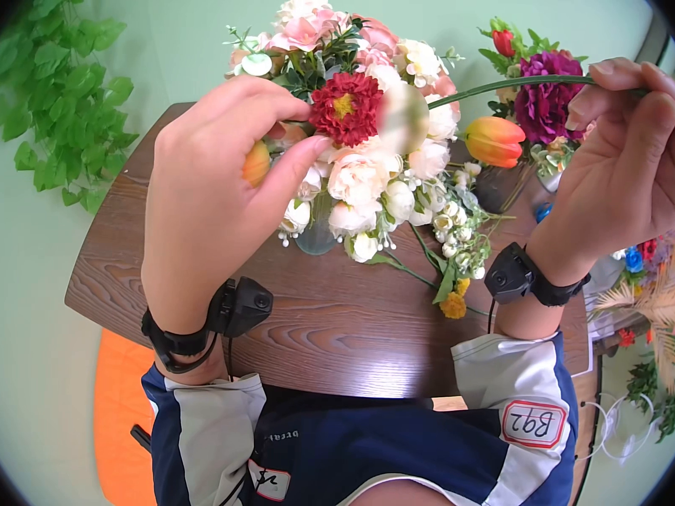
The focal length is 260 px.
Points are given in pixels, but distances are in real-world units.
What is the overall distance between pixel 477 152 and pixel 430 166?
1.65 inches

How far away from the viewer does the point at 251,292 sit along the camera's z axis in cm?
17.9

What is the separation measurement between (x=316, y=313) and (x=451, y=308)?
19.7cm

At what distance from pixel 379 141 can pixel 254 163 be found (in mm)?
81

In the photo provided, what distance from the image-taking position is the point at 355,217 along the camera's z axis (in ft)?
0.514

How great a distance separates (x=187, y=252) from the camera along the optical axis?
0.095 metres

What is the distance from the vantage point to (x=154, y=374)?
0.677 ft

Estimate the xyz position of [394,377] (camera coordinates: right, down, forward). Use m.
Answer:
(0.081, 0.178, 0.333)

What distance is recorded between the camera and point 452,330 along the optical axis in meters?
0.370

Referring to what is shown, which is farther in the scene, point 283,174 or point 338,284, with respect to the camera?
point 338,284

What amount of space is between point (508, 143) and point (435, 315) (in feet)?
0.970

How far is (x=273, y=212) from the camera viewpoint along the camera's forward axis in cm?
12.3

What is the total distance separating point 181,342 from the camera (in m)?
0.143

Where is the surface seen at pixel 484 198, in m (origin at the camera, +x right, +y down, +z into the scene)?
(0.311, -0.114, 0.476)

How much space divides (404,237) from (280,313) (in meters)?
0.238

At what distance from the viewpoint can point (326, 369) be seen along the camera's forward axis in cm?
32.9

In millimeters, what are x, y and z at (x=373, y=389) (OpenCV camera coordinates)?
(50, 191, 324)

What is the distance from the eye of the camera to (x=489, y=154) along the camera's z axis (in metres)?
0.157

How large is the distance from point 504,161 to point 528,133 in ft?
0.519
